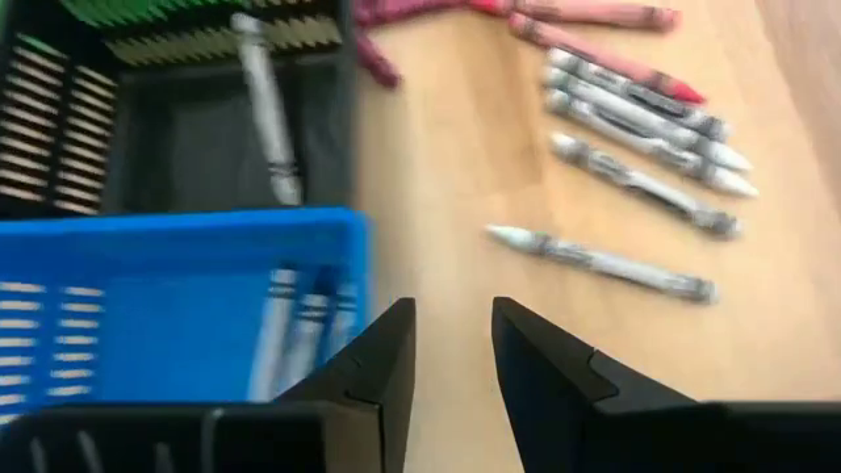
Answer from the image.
### In the unaltered camera image, is the silvery grey crayon seen at [687, 116] to the left or right of the gripper?
right

### If the silvery grey crayon seen at [687, 116] were exchanged with the red crayon seen at [532, 30], would the silvery grey crayon seen at [687, 116] have to travel leftward in the camera's view?
yes

### Measuring x from the photo's centre, increasing to the right, is the black basket seen at [129, 132]'s horizontal error negative or positive?
negative

